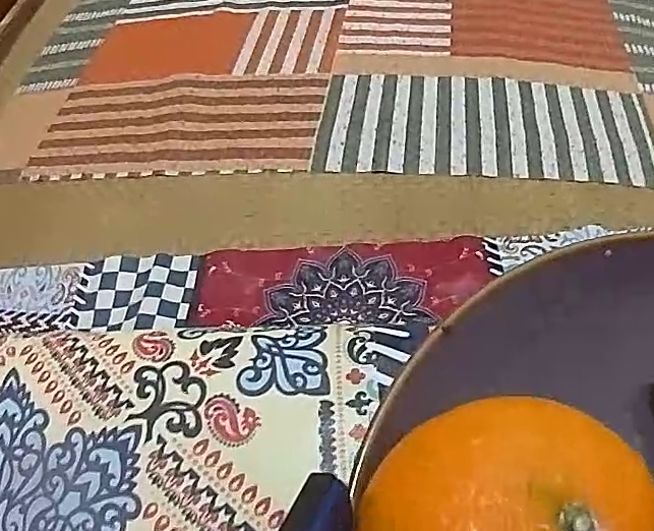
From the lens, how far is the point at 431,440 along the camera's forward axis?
10.7 cm

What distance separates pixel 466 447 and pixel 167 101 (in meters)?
0.531

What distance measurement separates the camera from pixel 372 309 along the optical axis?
411 mm

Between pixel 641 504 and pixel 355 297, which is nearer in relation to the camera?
pixel 641 504

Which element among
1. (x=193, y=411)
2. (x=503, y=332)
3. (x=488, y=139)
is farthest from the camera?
(x=488, y=139)

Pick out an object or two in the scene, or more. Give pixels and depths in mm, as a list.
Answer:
- dark purple plate (580, 320): 158 mm
- patchwork mat (478, 56): 567 mm
- patterned cloth (10, 443): 180 mm

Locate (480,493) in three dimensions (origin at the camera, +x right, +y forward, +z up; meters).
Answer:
(0.024, 0.095, -0.037)

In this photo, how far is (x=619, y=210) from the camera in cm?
44.0

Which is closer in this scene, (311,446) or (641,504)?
(641,504)

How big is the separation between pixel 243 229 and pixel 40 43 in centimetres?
44.7

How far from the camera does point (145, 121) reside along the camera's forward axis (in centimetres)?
55.5

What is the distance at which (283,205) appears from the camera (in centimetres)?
47.4

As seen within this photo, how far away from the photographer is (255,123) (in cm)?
53.5

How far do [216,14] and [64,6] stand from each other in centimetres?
25.1

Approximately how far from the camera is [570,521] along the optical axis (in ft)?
0.298

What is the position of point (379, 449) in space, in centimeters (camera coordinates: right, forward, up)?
(1.1, 13.9, -4.2)

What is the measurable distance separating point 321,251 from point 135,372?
0.265m

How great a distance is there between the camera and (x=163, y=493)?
0.542 ft
